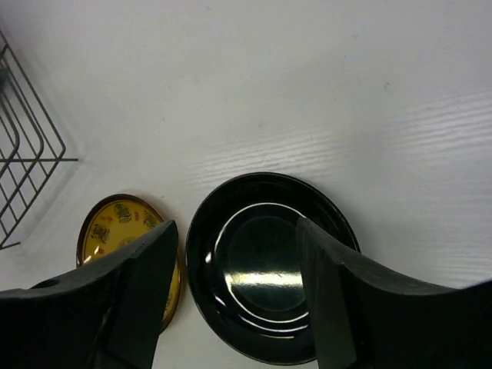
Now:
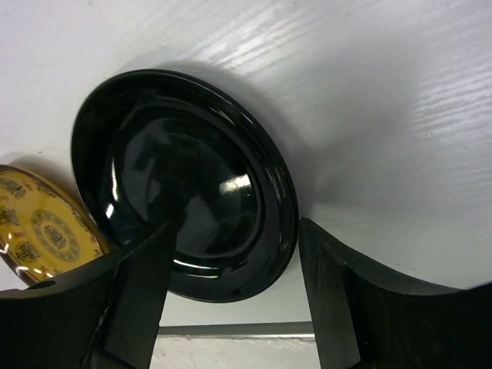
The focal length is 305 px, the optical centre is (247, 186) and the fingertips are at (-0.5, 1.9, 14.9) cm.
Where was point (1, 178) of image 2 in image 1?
[120, 204]
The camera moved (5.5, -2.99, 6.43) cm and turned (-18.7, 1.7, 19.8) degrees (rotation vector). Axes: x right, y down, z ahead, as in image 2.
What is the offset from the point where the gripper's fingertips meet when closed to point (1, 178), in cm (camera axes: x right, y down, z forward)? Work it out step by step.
Same point in image 1: (120, 204)
Lens distortion: small
With the camera's turn undone = (120, 204) rotated by (18.7, -1.7, -19.8) degrees = (105, 150)
Disparity in x = 105 − 1 = 104 px
Pixels from centre = 105 − 247 = -142 px
Depth = (focal length × move right − pixels from centre × move ahead) ÷ disparity = (305 × 5.5 − (-142) × 6.43) ÷ 104 = (1677.5 − (-913.06)) ÷ 104 = 2590.56 ÷ 104 = 24.9 cm
Right of the camera ≈ -20.4 cm
Down from the camera ≈ -0.7 cm
From the fingertips = (right, down, depth) − fingertips = (-20.4, -0.7, 24.9) − (-0.5, 1.9, 14.9) = (-19.9, -2.6, 10.0) cm
Between the fingers? no
